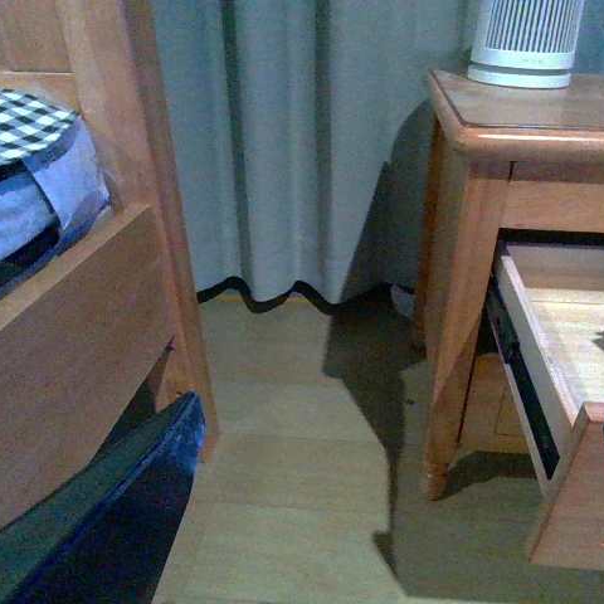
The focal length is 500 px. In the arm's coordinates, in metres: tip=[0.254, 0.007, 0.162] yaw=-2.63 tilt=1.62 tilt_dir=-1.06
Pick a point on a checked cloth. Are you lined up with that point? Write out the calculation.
Checked cloth: pixel (5, 126)
Where the gripper would land if it went straight down: below the image
Error right in the image ≈ -0.258 m
Error up in the image ≈ 0.298 m
Image right, in the arm's axes = (cos(yaw), sin(yaw)) = (cos(-2.63), sin(-2.63)) = (-0.872, -0.490)
Image up, in the arm's axes = (-sin(yaw), cos(yaw)) = (0.490, -0.872)
Move = error right · image right + error up · image up = -0.258 · (-0.872, -0.490) + 0.298 · (0.490, -0.872) = (0.371, -0.133) m
Goal = tip + move = (0.254, 0.007) + (0.371, -0.133) = (0.625, -0.126) m
Distance to move = √(0.371² + (-0.133)²) = 0.394 m
Lined up (within 0.02 m)? 0.394 ≥ 0.02, so no
